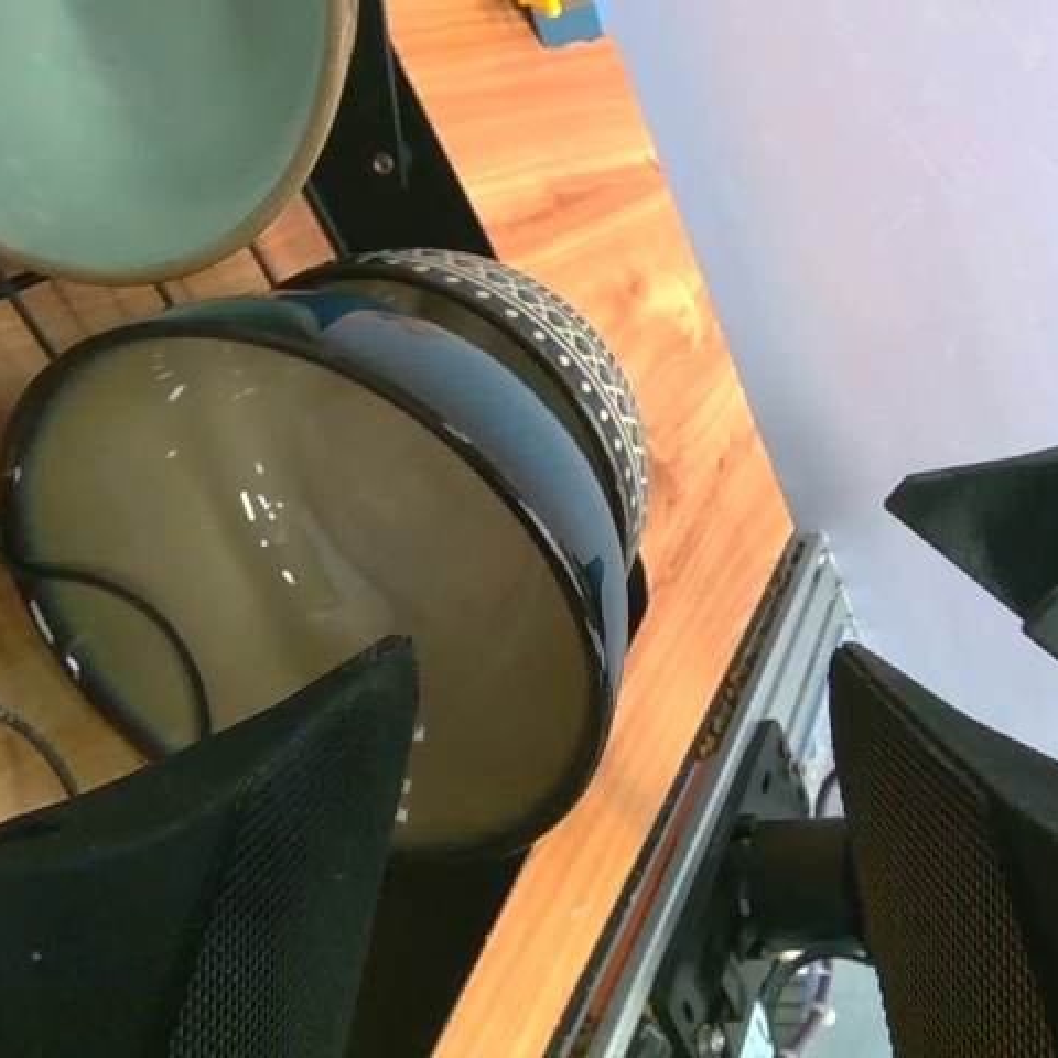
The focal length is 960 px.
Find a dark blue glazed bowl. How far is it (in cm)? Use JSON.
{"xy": [298, 486], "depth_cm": 18.7}
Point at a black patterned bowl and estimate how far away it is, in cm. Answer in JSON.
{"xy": [452, 287], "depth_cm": 19.8}
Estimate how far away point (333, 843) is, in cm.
10.6
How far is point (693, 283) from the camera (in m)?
0.593
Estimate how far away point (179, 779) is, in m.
0.088
